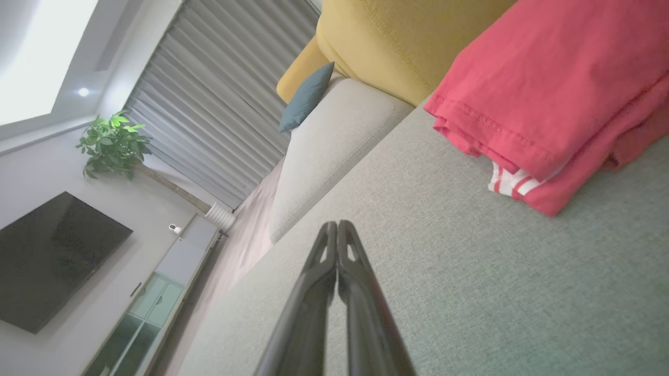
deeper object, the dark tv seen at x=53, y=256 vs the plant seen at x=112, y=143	The plant.
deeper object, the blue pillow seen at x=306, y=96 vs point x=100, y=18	Point x=100, y=18.
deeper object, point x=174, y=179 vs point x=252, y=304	Point x=174, y=179.
